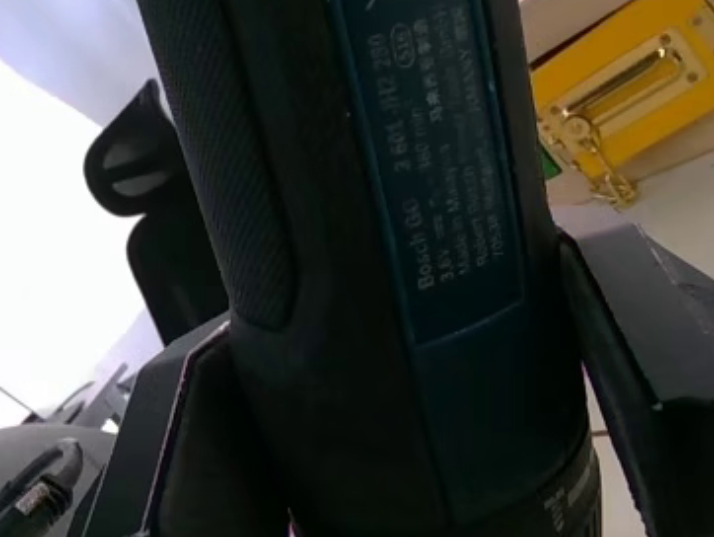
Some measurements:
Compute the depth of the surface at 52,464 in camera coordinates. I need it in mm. 171 mm
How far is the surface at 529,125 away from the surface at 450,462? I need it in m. 0.031 m
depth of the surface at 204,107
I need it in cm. 6.1 cm
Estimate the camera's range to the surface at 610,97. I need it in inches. 16.2 in
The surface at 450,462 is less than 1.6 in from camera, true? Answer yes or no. no
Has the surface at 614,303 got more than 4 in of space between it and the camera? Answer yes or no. no
